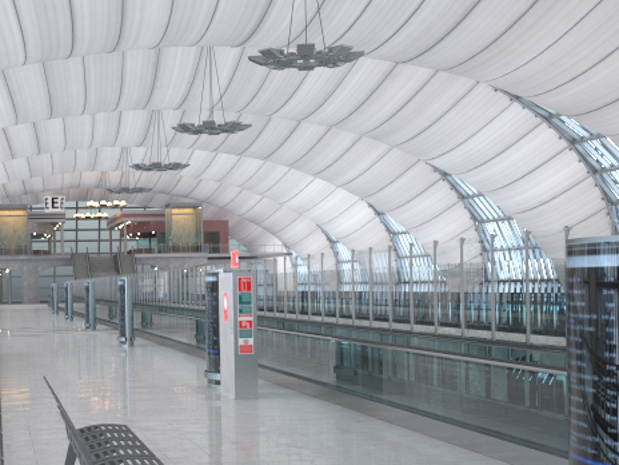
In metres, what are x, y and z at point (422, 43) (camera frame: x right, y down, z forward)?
(4.60, -7.81, 50.41)

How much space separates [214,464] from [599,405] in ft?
15.7

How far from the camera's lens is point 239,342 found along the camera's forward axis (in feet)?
55.3

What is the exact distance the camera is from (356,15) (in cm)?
4798

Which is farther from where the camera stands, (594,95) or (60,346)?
(594,95)

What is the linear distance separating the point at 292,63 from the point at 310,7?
6.18 m

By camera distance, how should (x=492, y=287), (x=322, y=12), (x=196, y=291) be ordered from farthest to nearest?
(x=322, y=12) → (x=196, y=291) → (x=492, y=287)

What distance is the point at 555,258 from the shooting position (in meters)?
13.5

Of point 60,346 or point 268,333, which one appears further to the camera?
point 60,346

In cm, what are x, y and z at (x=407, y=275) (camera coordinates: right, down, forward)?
(146, 66, 1810)

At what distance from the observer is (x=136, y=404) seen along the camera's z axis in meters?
16.3

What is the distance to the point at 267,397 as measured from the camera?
1709cm

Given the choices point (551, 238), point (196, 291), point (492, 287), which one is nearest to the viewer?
point (551, 238)

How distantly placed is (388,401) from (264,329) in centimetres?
647

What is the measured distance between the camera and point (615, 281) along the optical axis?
6.74 m

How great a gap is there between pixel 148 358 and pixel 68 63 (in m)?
36.8

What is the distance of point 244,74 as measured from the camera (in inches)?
2521

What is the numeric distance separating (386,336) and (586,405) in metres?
11.3

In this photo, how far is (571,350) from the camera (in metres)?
7.21

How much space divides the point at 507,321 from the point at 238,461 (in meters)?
4.96

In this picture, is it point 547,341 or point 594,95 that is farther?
point 594,95

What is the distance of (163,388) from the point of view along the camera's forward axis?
1879 centimetres

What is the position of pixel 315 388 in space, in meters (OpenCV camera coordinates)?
(0.08, 2.23, 17.03)
